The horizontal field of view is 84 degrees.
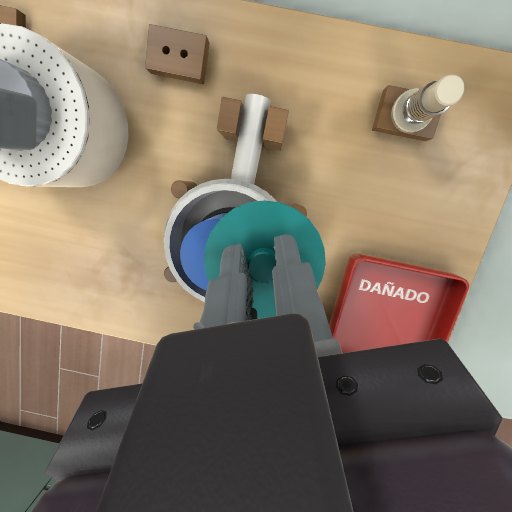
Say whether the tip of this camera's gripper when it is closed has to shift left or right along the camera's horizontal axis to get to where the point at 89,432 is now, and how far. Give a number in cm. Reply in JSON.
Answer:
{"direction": "left", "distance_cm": 4.3}

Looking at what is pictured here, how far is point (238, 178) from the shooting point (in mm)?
239

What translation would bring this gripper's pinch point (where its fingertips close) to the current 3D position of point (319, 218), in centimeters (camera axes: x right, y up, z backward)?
(5.9, 4.0, -12.3)

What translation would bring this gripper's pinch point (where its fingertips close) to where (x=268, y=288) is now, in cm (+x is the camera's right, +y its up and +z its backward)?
(0.4, -1.7, -1.2)

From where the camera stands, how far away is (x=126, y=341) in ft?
4.364

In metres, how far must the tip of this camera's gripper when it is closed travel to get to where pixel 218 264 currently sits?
0.028

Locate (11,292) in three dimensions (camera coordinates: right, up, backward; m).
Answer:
(-0.278, -0.042, -0.322)

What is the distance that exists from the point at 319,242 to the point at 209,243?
0.209 ft

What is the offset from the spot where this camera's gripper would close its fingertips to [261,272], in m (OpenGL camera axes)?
(-0.001, -0.006, 0.002)

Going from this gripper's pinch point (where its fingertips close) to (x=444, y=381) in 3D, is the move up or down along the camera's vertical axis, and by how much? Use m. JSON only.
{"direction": "down", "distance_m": 0.023}

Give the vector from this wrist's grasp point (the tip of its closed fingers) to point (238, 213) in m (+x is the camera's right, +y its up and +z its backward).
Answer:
(-0.014, 0.027, -0.003)

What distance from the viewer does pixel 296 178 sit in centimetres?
27.4

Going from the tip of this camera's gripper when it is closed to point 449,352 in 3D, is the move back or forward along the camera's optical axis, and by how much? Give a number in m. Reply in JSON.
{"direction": "back", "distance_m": 0.094}

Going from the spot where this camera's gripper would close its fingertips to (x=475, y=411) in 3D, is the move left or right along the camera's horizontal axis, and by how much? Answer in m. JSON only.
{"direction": "right", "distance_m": 0.038}

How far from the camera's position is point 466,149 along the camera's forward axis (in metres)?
0.259

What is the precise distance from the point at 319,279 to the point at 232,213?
0.209 ft

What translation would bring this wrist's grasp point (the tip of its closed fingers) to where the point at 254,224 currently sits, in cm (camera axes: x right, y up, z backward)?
(-0.5, 2.1, -0.4)

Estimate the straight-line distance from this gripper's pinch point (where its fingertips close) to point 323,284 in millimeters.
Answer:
156

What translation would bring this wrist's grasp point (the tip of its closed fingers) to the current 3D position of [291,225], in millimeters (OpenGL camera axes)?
(16, 20, -3)

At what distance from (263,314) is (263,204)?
0.067m
